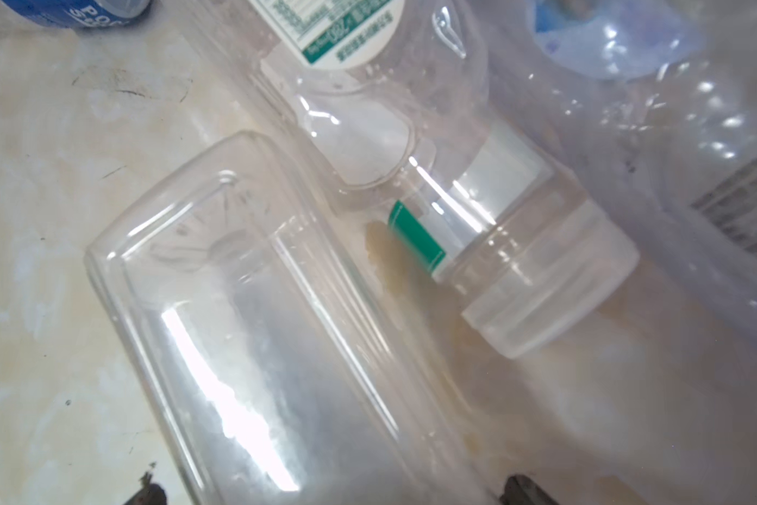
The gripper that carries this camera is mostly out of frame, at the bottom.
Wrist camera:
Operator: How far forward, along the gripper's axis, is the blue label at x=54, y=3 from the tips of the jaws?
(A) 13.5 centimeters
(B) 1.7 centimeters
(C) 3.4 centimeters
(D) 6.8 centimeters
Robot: A
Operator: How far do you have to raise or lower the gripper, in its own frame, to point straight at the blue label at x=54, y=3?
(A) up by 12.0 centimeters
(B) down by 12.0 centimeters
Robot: A
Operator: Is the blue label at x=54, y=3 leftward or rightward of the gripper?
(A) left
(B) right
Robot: A
